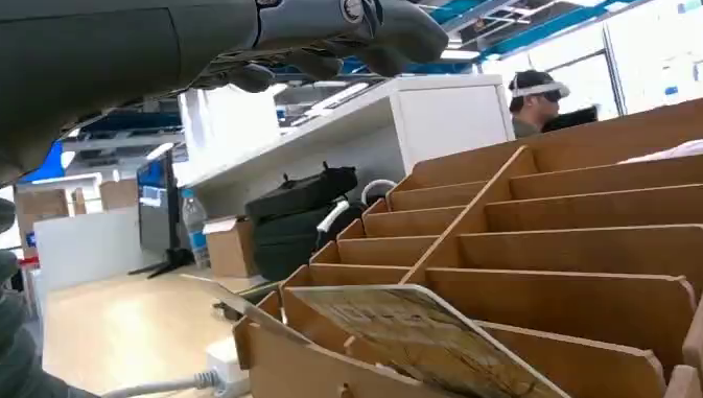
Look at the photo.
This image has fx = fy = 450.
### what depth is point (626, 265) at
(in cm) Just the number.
15.2

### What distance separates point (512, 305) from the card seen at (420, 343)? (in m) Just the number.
0.071

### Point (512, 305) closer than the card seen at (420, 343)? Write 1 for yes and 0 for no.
0

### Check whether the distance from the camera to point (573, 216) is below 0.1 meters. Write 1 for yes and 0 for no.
0

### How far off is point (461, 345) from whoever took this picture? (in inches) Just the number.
3.6

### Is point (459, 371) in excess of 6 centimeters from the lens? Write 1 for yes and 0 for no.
1

